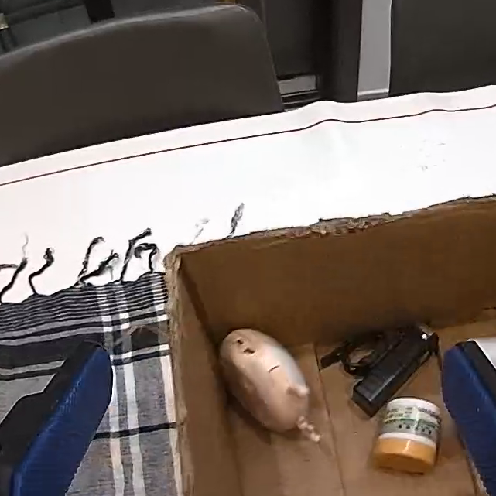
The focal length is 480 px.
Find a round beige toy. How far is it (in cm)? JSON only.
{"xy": [262, 373], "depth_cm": 25.7}
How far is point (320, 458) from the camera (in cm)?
28.9
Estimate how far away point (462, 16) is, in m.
0.54
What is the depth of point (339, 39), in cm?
136.4
